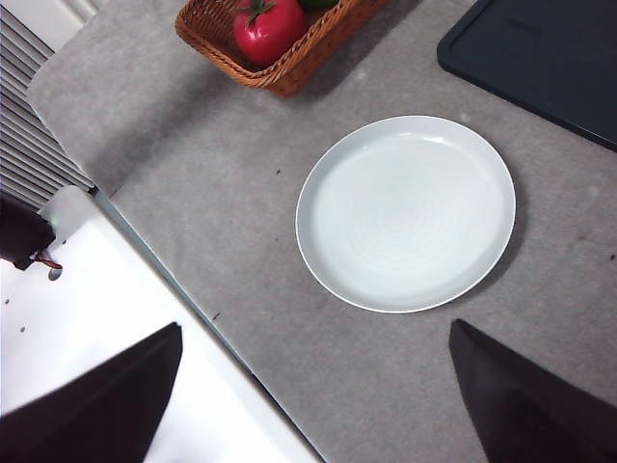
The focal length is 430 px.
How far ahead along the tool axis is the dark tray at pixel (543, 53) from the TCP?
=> It's 32.7 cm.
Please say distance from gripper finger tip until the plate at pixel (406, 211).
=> 27.7 cm in a straight line.
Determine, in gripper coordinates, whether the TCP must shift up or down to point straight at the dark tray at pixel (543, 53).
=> Move the gripper up.
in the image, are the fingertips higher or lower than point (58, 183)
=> The fingertips are lower in the image.
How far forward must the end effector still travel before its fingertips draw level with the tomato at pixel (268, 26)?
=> 41.2 cm forward.
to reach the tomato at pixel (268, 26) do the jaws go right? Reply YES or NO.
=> NO
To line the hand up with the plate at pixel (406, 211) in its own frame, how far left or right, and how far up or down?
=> You'd move 7.9 cm right and 5.2 cm down.
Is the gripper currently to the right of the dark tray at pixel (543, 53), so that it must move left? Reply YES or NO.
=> NO
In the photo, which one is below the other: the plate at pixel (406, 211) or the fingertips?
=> The fingertips appear below the plate at pixel (406, 211) in the photo.
